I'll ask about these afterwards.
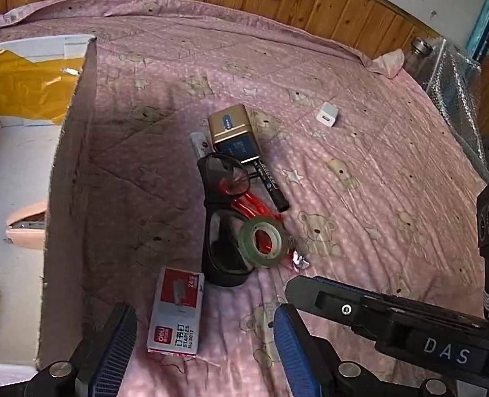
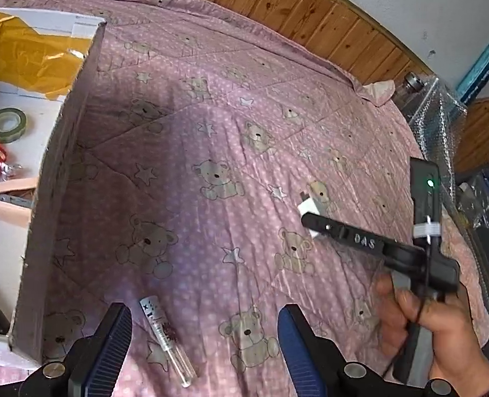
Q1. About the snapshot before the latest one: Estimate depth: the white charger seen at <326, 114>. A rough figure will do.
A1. ~50 centimeters

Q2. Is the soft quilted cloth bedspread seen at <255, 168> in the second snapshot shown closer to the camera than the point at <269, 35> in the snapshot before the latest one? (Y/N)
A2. Y

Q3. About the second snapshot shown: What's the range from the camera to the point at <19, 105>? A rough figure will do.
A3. ~29 centimeters

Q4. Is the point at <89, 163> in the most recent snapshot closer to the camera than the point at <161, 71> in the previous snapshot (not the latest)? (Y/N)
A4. Y

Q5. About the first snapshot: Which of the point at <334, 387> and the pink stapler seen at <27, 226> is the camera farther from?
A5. The pink stapler seen at <27, 226>

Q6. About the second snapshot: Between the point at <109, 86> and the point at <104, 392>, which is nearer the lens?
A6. The point at <104, 392>

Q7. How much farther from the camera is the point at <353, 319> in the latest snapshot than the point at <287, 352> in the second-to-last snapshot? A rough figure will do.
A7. 26 centimeters

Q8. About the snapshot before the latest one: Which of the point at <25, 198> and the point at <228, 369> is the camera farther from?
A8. The point at <25, 198>

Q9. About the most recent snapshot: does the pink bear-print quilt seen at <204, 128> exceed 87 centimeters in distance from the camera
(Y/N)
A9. N

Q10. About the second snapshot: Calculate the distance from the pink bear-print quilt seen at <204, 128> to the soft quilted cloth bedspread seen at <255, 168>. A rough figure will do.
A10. ~9 centimeters

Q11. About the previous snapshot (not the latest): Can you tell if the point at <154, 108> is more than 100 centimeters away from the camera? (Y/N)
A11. N

